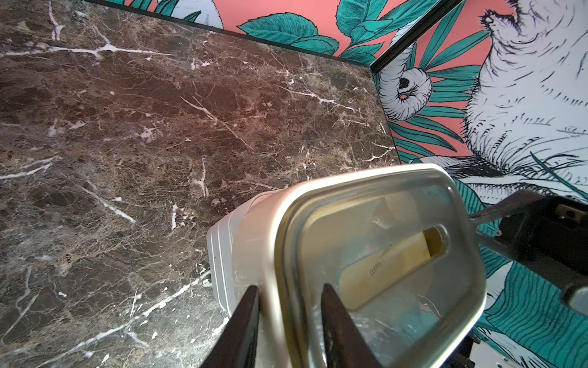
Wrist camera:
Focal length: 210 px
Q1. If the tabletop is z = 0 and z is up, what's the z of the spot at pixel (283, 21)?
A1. 3.4 cm

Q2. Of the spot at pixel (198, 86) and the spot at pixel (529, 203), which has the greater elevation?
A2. the spot at pixel (529, 203)

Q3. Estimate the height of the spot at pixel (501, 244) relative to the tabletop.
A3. 30.8 cm

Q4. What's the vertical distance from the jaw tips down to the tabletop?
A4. 30.1 cm

